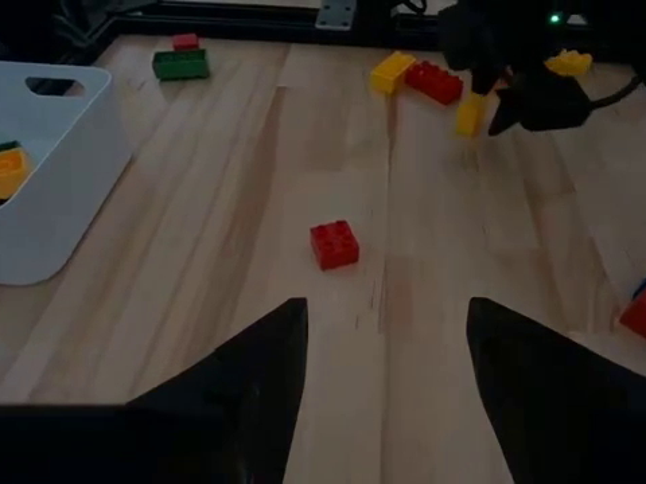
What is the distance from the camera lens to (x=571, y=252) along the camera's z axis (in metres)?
0.36

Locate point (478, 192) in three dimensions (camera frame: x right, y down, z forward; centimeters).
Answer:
(15.1, -4.8, 41.4)

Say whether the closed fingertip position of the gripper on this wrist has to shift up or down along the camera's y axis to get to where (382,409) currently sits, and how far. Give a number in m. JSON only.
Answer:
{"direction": "down", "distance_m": 0.090}

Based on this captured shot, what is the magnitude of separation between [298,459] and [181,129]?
36.8 cm

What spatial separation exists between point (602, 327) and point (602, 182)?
179 mm

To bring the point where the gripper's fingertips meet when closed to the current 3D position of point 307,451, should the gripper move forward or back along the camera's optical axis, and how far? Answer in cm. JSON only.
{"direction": "forward", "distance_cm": 15.9}

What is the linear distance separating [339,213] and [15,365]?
0.27 meters

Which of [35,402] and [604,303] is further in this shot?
[604,303]

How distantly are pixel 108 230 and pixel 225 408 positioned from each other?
14.87 inches

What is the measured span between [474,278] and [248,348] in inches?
11.96

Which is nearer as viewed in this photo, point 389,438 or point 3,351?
point 389,438

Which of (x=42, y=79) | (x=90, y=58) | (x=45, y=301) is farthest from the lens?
(x=90, y=58)

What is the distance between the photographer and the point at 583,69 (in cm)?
54.5

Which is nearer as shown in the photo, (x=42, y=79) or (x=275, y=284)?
(x=275, y=284)

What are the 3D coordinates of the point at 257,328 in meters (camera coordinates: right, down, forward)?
(-0.013, 0.017, 0.087)

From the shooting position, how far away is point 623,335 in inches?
12.20

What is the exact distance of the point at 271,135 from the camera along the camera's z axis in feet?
1.57

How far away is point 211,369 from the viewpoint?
0.229 ft

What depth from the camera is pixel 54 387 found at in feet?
0.98

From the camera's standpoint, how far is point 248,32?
626 millimetres

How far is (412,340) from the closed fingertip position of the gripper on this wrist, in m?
0.22

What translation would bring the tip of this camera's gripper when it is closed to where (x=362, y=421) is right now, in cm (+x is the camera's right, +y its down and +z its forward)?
(0.8, 9.6, 16.9)

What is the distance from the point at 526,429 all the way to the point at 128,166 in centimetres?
45.4

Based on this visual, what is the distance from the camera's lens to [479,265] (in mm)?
357

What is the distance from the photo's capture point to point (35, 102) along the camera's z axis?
0.44 m

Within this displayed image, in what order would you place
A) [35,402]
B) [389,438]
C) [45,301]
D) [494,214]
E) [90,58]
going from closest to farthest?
[389,438], [35,402], [45,301], [494,214], [90,58]

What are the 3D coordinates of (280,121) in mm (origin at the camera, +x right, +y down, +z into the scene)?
(-47, -136, 497)
